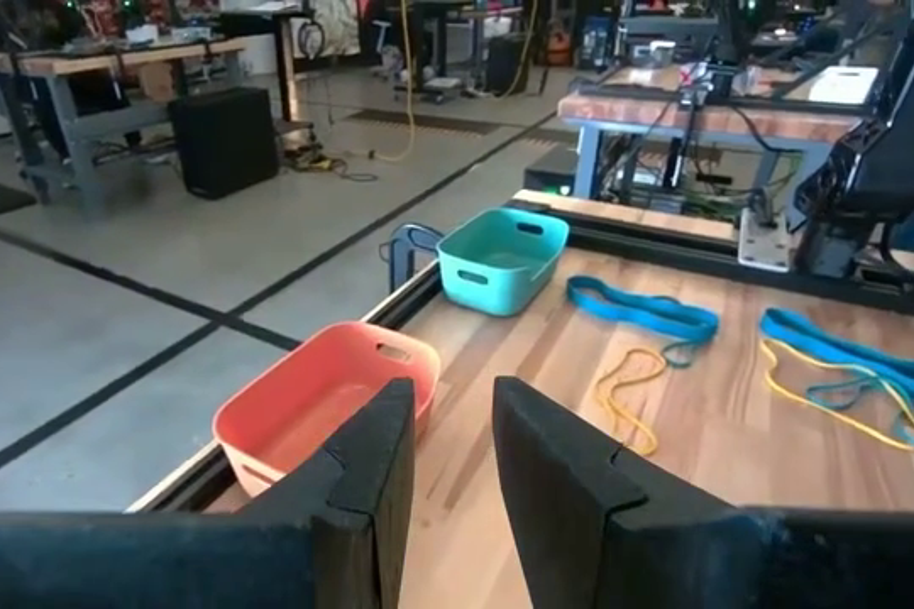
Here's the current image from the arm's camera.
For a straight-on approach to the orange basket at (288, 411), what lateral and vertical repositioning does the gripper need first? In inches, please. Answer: left: 4.0 / down: 6.2
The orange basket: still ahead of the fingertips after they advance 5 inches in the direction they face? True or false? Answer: True.
